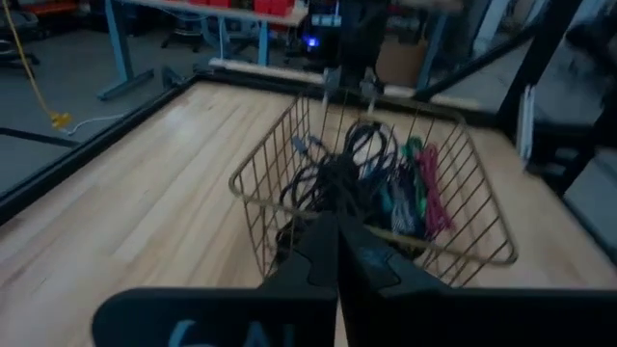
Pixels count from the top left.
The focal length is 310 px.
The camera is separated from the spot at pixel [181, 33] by 411 centimetres.
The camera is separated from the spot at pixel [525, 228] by 45 centimetres.
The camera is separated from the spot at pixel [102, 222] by 36 centimetres.
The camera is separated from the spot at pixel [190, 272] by 32 centimetres.
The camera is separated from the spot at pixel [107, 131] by 49 centimetres.
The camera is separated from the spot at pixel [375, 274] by 7 centimetres.
